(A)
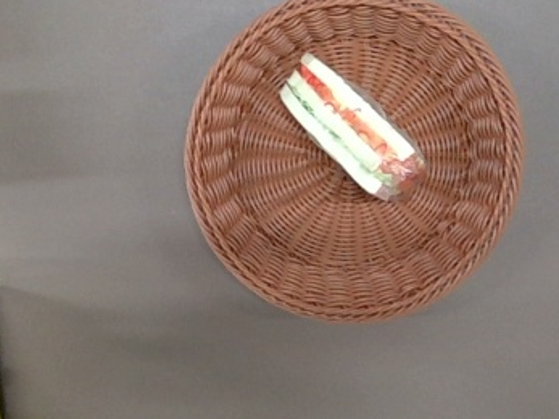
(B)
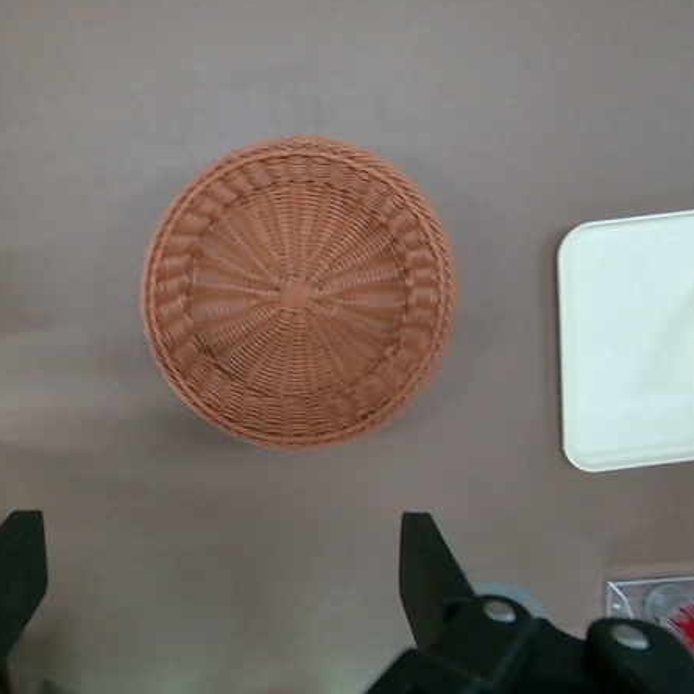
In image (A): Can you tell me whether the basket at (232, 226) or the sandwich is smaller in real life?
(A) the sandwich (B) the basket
A
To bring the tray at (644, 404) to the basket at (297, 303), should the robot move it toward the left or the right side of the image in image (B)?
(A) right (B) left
B
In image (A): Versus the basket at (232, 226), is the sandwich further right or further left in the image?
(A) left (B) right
B
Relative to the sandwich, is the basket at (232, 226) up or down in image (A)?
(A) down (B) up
A
